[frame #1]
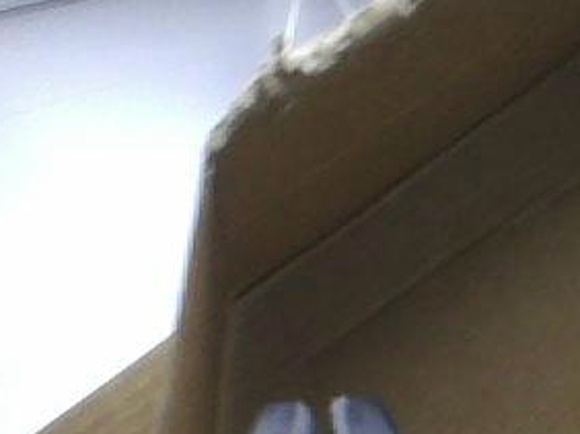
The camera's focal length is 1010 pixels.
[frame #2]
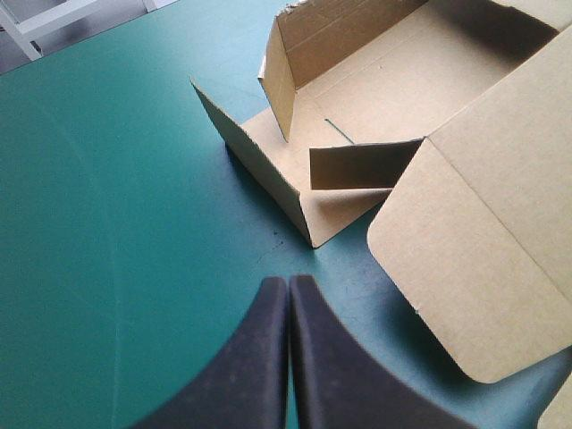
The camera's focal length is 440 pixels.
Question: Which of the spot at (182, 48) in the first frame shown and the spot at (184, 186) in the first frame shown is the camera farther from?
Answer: the spot at (182, 48) in the first frame shown

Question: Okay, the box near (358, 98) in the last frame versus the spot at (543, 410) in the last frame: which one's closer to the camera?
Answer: the spot at (543, 410) in the last frame

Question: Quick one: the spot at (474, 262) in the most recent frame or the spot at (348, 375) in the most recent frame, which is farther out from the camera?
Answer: the spot at (474, 262) in the most recent frame

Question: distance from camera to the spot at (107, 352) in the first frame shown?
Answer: 2.56 m

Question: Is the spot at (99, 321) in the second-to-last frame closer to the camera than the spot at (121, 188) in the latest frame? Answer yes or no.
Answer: no

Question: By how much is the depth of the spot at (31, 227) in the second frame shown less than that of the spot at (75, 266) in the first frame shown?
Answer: 2.52 m

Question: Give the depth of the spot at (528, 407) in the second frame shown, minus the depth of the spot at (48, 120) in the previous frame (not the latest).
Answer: -3.94 m

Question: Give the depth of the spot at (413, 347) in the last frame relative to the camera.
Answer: 0.35 m

